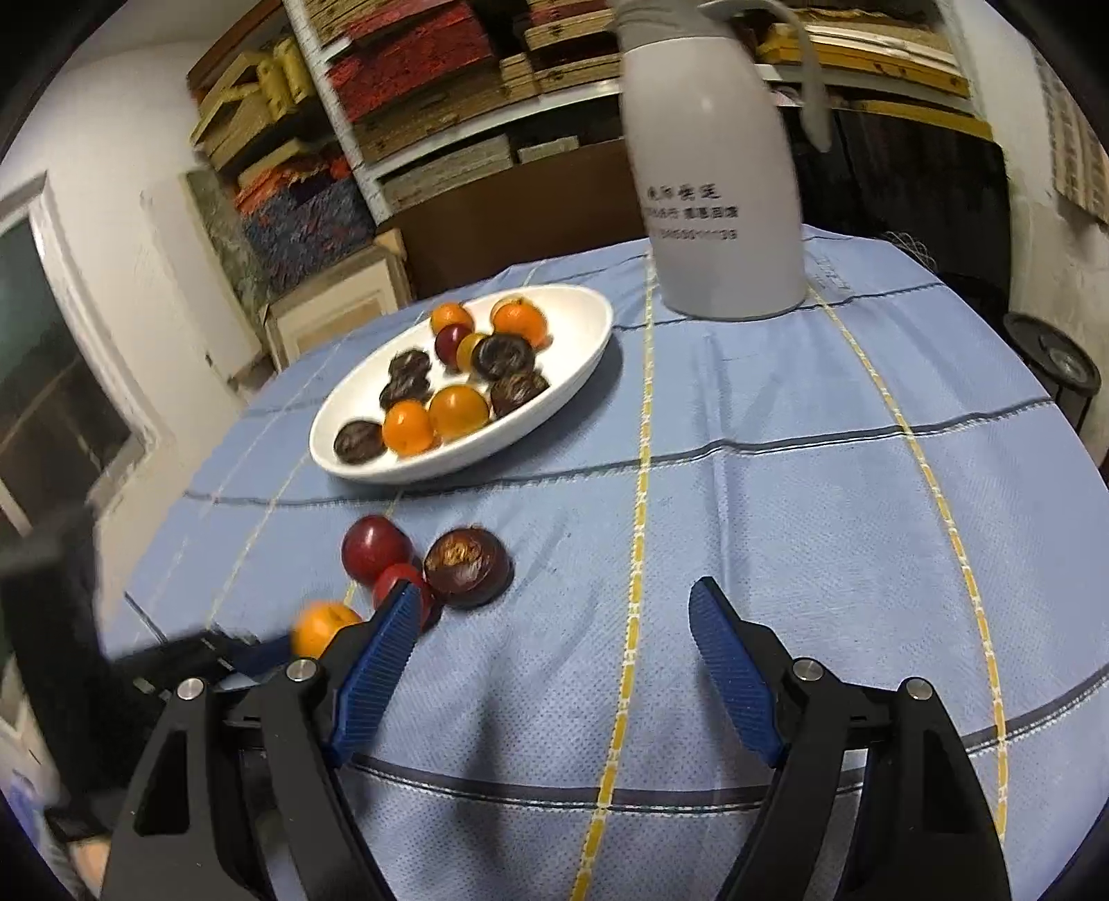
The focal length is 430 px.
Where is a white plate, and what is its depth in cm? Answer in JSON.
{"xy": [579, 317], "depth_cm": 33.4}
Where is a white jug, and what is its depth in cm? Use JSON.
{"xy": [702, 123], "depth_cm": 20.9}
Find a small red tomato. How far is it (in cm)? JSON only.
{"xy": [375, 543], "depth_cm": 19.2}
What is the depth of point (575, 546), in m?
0.199
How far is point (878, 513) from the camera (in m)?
0.153
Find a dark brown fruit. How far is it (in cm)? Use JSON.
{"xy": [468, 567], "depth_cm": 18.2}
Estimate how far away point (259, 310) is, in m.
1.203
